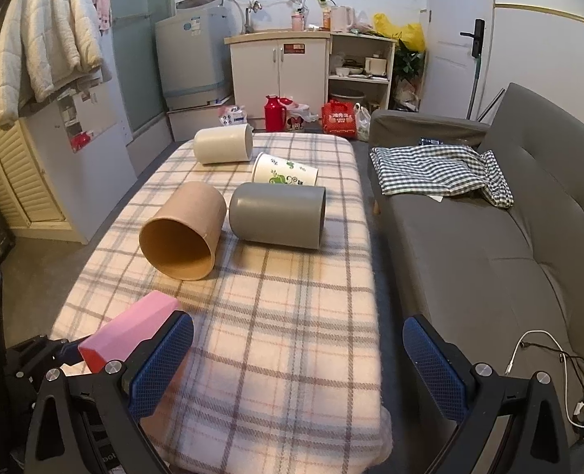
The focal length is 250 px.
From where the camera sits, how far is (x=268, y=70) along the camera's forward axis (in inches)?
61.03

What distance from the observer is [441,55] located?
1.20 metres

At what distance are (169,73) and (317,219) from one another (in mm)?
1989

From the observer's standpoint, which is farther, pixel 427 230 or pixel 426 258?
pixel 427 230

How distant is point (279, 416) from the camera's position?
168mm

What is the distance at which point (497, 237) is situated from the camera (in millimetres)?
572

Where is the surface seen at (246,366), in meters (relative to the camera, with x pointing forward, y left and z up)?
(0.200, 0.041, -0.114)

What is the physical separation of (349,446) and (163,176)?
1.649 feet

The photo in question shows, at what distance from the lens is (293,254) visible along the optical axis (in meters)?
0.29

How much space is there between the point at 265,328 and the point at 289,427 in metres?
0.10

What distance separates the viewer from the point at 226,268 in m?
0.28

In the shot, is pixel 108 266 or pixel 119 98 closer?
pixel 108 266

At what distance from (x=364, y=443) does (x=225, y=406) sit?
0.392ft

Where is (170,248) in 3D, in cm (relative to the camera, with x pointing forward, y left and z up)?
(28.4, 14.8, -1.4)

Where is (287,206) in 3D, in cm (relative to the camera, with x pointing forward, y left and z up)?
(25.7, 0.4, 3.1)

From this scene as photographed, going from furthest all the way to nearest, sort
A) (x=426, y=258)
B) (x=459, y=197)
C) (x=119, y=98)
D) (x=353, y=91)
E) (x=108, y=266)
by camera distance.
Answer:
(x=353, y=91), (x=119, y=98), (x=459, y=197), (x=426, y=258), (x=108, y=266)

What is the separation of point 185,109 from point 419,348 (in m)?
2.13

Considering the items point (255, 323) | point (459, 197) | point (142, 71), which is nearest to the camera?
point (255, 323)

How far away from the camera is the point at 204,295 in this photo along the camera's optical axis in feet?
0.84

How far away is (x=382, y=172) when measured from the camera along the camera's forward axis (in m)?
0.77

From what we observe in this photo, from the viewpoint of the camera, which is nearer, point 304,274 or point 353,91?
point 304,274

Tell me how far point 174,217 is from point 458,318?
21.00 inches

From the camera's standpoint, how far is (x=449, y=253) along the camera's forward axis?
1.784 feet
